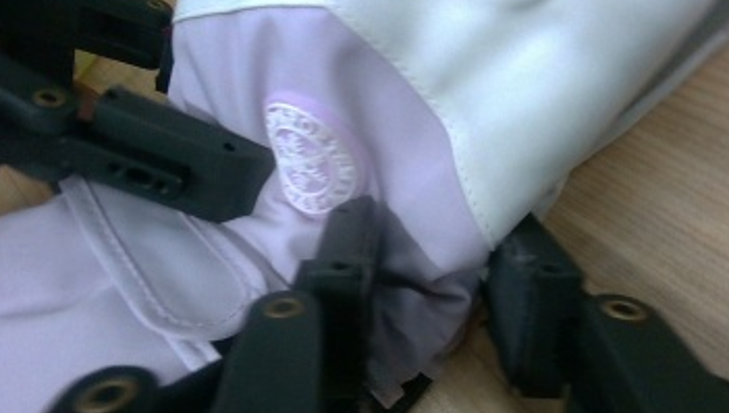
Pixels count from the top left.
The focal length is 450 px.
How far away from the viewer does the surface at (x=466, y=15) sit?
Answer:
That's 7.8 centimeters.
Can you tell how far the glove at (x=482, y=63) is from the camera?
Answer:
7.9 centimeters, roughly.
Where along the depth axis is the surface at (x=451, y=322), counting from the camera?
Answer:
9.1 centimeters from the camera.
Estimate the real-world distance between the glove at (x=482, y=63) and the surface at (x=603, y=289).
Answer:
About 6.3 centimeters.
Range to the surface at (x=233, y=160)?
Answer:
About 9.2 centimeters.
